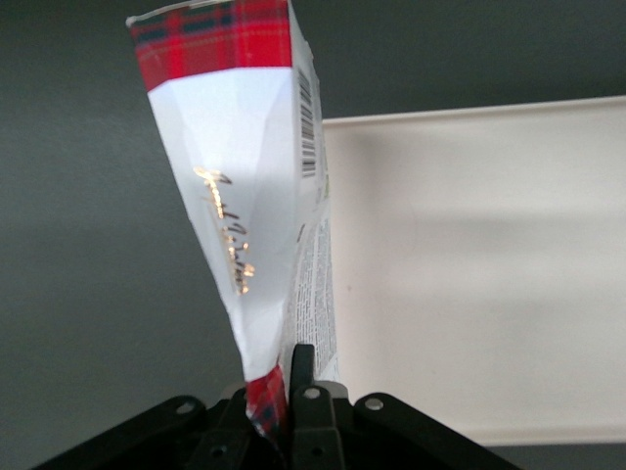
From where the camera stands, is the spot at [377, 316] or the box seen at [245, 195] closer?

box seen at [245, 195]

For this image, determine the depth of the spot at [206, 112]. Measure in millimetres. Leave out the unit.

88

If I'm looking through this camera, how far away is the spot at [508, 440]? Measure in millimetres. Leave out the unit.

316

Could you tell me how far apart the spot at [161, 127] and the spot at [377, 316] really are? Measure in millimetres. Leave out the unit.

249

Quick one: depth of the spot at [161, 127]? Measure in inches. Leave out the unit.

3.5

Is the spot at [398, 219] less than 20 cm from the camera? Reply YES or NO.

NO.

